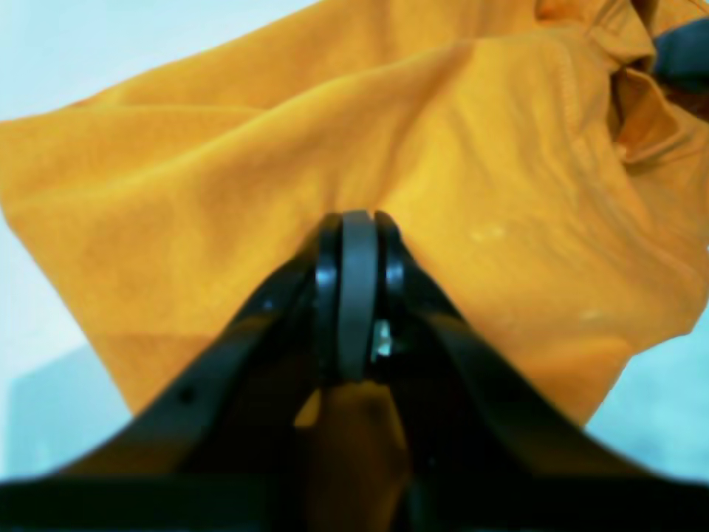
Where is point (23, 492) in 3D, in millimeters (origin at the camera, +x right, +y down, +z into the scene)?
(-33, 23, 39)

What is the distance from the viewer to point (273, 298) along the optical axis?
0.086 m

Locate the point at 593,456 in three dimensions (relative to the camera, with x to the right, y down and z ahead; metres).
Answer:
(0.032, 0.025, 0.053)

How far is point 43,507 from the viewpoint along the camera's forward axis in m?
0.037

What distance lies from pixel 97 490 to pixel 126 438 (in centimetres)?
1.5

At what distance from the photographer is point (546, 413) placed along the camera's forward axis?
0.060 m

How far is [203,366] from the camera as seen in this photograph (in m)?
0.067

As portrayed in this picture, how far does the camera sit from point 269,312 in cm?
8.2

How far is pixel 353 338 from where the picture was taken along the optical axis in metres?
0.094

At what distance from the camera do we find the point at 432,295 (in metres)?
0.088

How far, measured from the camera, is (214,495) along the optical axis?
0.126 ft

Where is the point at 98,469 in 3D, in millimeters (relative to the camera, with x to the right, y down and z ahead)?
(-32, 25, 49)

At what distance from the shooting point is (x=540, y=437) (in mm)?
55
